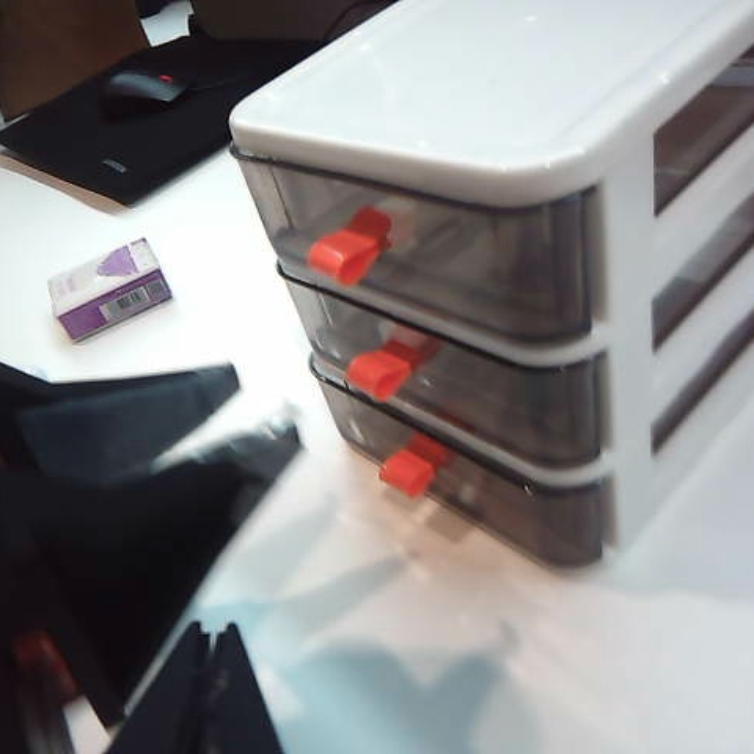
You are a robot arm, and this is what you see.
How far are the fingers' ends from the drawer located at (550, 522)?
It's 170 millimeters.
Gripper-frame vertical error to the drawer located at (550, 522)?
The TCP, moving up or down in the gripper's own frame to center on the drawer located at (550, 522), needs to go 82 millimeters down.
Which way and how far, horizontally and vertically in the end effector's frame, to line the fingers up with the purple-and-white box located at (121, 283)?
It's 103 millimeters to the left and 111 millimeters down.
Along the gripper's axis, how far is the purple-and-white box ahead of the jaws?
Close to 363 millimeters.
